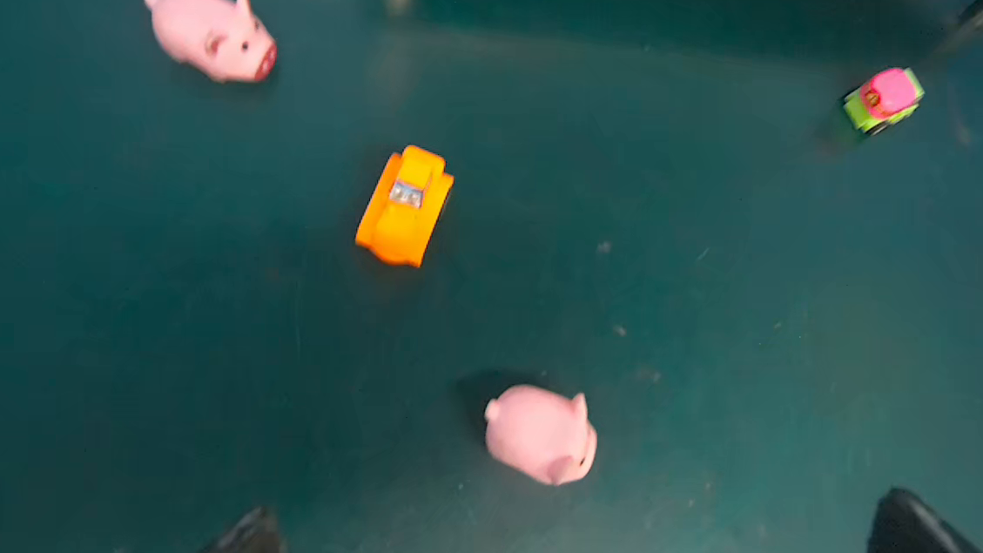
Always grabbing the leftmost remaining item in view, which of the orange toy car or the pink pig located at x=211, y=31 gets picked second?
the orange toy car
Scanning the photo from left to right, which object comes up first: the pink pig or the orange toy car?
the pink pig
